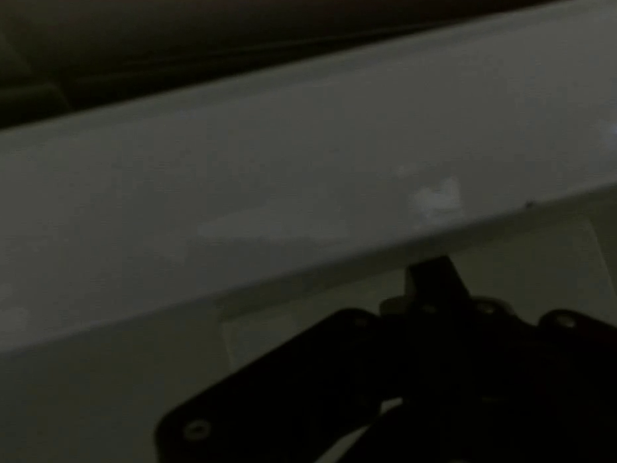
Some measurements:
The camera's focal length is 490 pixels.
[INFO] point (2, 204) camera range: 8.6 centimetres
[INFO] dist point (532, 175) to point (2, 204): 9.4 centimetres
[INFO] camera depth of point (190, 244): 8.7 centimetres
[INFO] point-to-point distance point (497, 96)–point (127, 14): 7.2 centimetres
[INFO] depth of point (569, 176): 8.9 centimetres
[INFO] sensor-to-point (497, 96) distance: 9.1 centimetres
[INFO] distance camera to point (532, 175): 8.9 centimetres
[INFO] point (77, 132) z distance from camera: 8.8 centimetres
